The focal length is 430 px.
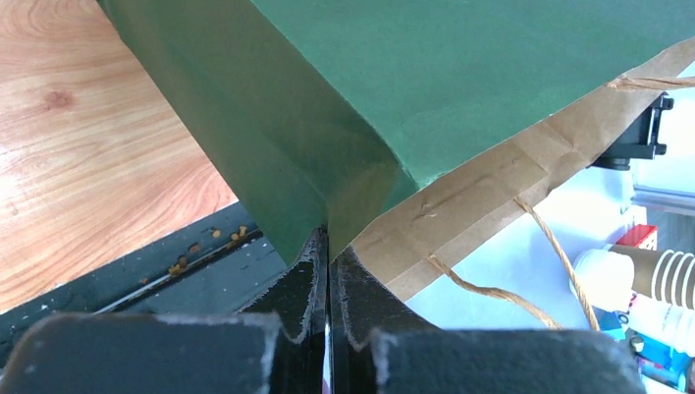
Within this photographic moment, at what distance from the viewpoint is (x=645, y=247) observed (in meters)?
0.809

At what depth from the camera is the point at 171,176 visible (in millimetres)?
316

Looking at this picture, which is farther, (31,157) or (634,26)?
(31,157)

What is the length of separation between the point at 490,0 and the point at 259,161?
0.091 meters

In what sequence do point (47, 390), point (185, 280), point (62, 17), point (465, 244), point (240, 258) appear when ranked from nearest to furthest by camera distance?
point (47, 390) → point (465, 244) → point (62, 17) → point (185, 280) → point (240, 258)

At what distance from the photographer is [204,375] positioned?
3.1 centimetres

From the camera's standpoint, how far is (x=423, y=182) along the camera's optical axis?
0.270 ft

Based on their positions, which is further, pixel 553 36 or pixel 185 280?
pixel 185 280

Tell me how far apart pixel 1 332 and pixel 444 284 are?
435 mm

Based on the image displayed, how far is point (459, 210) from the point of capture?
9.02 inches

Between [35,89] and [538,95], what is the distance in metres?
0.291

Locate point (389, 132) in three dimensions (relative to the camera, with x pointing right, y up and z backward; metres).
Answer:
(0.009, 0.013, -0.088)

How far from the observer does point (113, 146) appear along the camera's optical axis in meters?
0.288

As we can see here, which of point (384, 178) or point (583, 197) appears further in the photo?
point (583, 197)

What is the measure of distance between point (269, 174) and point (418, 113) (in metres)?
0.073

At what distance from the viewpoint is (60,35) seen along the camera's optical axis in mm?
258

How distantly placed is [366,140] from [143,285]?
0.305m

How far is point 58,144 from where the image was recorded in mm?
269

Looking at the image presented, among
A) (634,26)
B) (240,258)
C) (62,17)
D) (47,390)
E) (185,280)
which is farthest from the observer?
(240,258)

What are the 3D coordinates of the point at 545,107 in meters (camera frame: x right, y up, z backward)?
(0.046, 0.021, -0.100)

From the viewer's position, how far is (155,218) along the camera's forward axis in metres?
0.314

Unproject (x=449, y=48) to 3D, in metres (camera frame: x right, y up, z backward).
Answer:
(0.026, 0.038, -0.107)

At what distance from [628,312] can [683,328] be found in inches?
3.71
